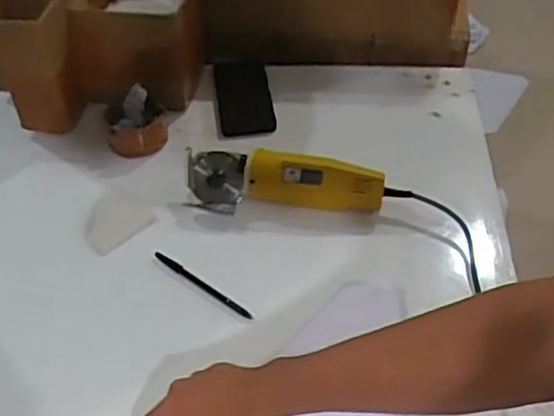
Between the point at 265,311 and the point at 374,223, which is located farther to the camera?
the point at 374,223

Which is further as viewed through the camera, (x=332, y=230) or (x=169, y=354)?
(x=332, y=230)

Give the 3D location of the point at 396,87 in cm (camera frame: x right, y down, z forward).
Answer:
(18.2, -18.2, 102.6)

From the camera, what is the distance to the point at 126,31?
3.230 feet

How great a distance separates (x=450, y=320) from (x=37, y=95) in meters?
0.67

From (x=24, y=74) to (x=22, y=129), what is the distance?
0.09 meters

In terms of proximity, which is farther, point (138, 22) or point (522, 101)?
point (522, 101)

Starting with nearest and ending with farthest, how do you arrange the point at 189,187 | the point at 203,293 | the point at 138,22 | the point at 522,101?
the point at 203,293, the point at 189,187, the point at 138,22, the point at 522,101

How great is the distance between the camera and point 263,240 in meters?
0.81

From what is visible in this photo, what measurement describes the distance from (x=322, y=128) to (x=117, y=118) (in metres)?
0.29

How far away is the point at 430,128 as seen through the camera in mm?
980

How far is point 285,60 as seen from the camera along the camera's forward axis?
42.32 inches

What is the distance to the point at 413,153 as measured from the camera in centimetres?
100.9

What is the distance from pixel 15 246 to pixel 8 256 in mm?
14

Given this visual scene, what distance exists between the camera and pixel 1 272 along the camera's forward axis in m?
0.80

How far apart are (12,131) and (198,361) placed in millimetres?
499

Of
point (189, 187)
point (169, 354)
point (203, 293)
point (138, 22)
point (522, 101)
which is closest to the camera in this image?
point (169, 354)

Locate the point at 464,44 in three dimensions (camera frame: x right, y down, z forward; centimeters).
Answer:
(28.8, -25.1, 104.2)

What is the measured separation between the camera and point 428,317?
522 millimetres

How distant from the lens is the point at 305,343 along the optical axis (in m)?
0.72

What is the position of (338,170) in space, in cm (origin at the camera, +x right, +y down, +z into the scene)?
(7.4, -4.6, 81.9)

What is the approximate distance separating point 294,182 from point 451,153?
0.32 m

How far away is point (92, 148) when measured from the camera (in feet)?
3.02
